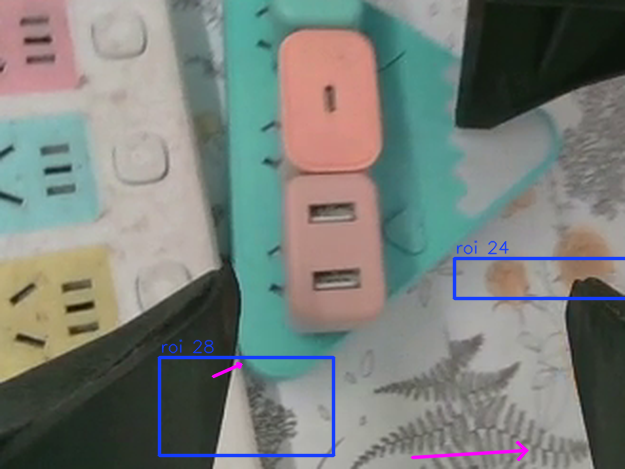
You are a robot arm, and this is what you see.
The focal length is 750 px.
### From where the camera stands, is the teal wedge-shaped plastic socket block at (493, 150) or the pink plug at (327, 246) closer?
pink plug

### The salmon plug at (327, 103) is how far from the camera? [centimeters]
21.0

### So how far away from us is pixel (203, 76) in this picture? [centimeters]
28.3

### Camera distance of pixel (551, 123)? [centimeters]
26.0

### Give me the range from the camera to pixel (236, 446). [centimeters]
23.1

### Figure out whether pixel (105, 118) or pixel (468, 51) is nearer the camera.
pixel (468, 51)

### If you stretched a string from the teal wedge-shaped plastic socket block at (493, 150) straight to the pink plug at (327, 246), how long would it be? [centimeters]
8.4

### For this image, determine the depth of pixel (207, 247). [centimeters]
24.1

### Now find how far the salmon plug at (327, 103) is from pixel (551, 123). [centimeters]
9.6

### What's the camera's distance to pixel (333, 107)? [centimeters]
21.0

